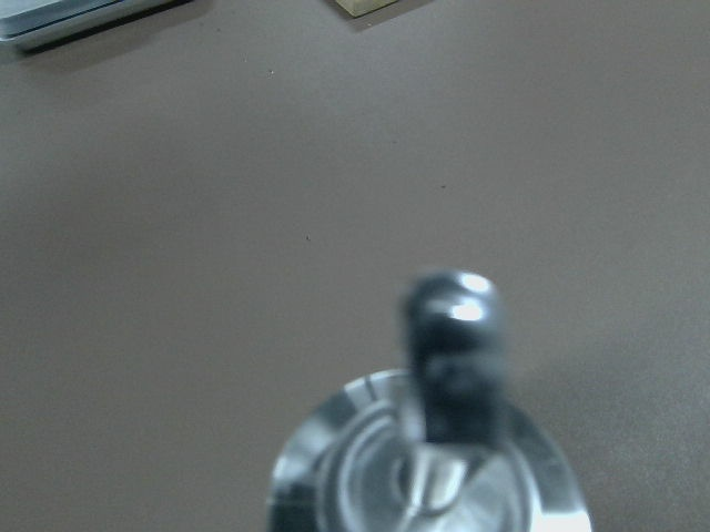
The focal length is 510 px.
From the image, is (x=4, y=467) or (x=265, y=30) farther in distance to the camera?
(x=265, y=30)

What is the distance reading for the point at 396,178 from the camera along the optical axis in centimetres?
34.4

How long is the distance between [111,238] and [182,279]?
6.4 centimetres

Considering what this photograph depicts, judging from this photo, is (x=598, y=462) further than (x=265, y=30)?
No

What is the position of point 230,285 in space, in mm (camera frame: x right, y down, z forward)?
(-75, 13, 305)

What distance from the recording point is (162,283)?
310mm

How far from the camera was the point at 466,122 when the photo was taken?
0.369 m

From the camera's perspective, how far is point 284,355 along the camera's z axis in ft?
0.910

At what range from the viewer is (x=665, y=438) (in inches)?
9.44

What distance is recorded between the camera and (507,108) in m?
0.374

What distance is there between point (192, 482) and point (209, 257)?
0.132 meters

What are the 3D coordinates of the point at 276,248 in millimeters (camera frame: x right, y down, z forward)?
(-49, -10, 318)

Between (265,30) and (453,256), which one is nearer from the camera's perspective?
(453,256)

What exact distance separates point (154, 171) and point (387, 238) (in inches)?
6.96

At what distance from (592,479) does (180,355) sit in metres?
0.215

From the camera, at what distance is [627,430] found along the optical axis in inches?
9.57

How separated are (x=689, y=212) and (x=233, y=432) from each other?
293 millimetres

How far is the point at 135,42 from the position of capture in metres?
0.458

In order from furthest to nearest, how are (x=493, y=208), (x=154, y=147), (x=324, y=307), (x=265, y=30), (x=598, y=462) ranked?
(x=265, y=30) → (x=154, y=147) → (x=493, y=208) → (x=324, y=307) → (x=598, y=462)

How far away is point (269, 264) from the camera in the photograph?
0.312 meters

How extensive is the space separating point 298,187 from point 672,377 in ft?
0.794

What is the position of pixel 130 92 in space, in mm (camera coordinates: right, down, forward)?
(-184, -140, 418)

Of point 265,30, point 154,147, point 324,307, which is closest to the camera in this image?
point 324,307
